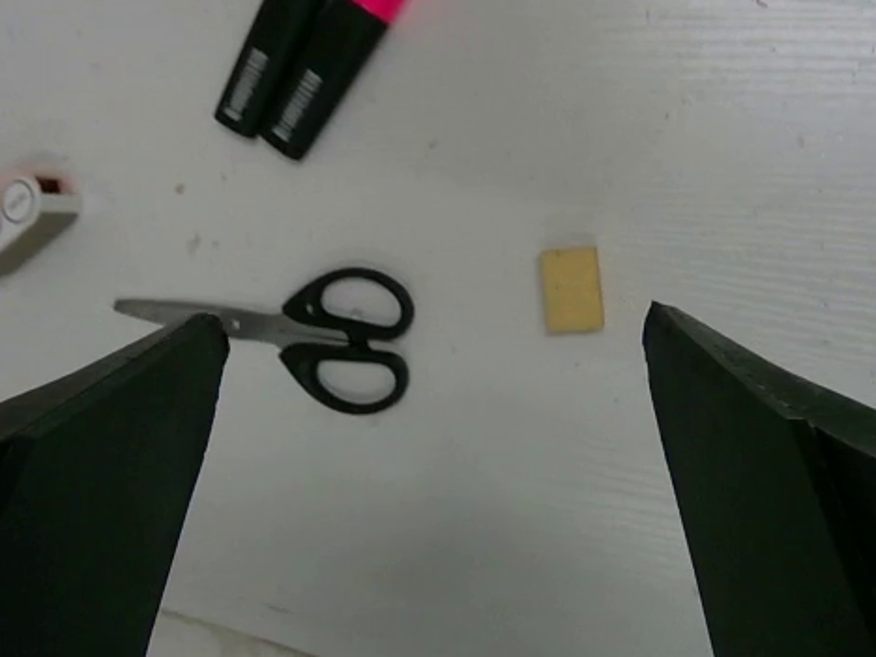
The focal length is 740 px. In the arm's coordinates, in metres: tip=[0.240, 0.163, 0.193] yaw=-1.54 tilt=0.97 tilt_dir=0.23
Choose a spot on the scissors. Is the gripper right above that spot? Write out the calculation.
Scissors: pixel (307, 330)
Going straight down, the gripper lands at: (558, 301)
Gap right in the image: about -0.113 m
Gap up in the image: about -0.013 m
Image right, in the arm's axes = (cos(yaw), sin(yaw)) = (cos(-1.54), sin(-1.54)) = (0.031, -1.000)
Image up, in the arm's axes = (-sin(yaw), cos(yaw)) = (1.000, 0.031)
Move = gap right * image right + gap up * image up = -0.113 * (0.031, -1.000) + (-0.013) * (1.000, 0.031) = (-0.017, 0.113) m
Target = tip + move = (0.240, 0.163) + (-0.017, 0.113) = (0.223, 0.276) m
Distance to move = sqrt((-0.017)^2 + 0.113^2) = 0.114 m
Lined up (within 0.02 m)? 0.114 >= 0.02, so no
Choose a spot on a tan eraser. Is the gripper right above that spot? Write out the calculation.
Tan eraser: pixel (571, 291)
Going straight down, the gripper lands at: (558, 301)
Gap right in the image: about 0.005 m
Gap up in the image: about 0.004 m
Image right, in the arm's axes = (cos(yaw), sin(yaw)) = (cos(-1.54), sin(-1.54)) = (0.031, -1.000)
Image up, in the arm's axes = (-sin(yaw), cos(yaw)) = (1.000, 0.031)
Move = gap right * image right + gap up * image up = 0.005 * (0.031, -1.000) + 0.004 * (1.000, 0.031) = (0.004, -0.005) m
Target = tip + move = (0.240, 0.163) + (0.004, -0.005) = (0.244, 0.158) m
Distance to move = sqrt(0.004^2 + (-0.005)^2) = 0.006 m
Lined up (within 0.02 m)? 0.006 < 0.02, so yes
